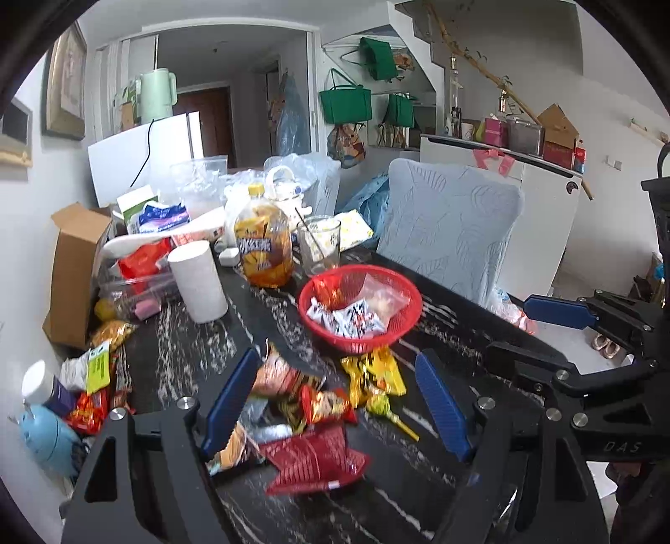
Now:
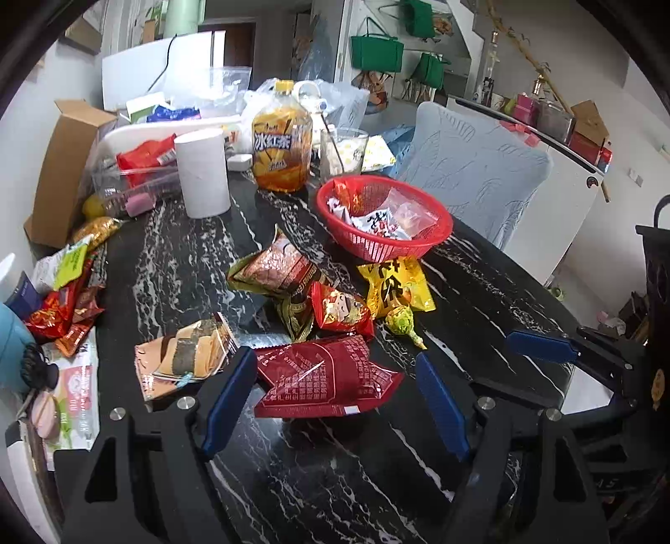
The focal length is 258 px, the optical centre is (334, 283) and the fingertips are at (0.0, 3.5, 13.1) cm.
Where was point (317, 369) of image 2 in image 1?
[309, 458]
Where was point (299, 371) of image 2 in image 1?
[297, 459]
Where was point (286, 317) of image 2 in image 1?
[285, 414]
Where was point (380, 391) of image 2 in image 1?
[356, 469]
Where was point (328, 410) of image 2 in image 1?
[317, 487]
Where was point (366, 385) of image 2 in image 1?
[343, 467]
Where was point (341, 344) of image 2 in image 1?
[324, 439]
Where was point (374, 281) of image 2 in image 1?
[355, 373]
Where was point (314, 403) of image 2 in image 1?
[307, 483]
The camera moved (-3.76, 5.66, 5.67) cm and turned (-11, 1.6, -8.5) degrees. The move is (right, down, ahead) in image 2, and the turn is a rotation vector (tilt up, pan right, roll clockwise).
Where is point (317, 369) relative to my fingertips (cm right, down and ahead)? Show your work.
Match in image 1: (309, 458)
Lens distortion: too large to triangulate
Depth ~ 14.6 cm
Right of the camera ~ -1.0 cm
Down from the camera ~ 5.1 cm
From the fingertips = (right, down, depth) - fingertips = (-1.0, 5.1, 14.6) - (0.0, 3.5, 13.1) = (-1.0, 1.6, 1.5) cm
Between the fingers? no
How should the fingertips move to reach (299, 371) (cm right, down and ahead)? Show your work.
Match in image 1: (297, 459)
Lens distortion: too large to triangulate
Depth ~ 14.7 cm
Right of the camera ~ -2.1 cm
Down from the camera ~ 5.3 cm
From the fingertips = (right, down, depth) - fingertips = (-2.1, 5.3, 14.7) - (0.0, 3.5, 13.1) = (-2.1, 1.8, 1.6) cm
Between the fingers? no
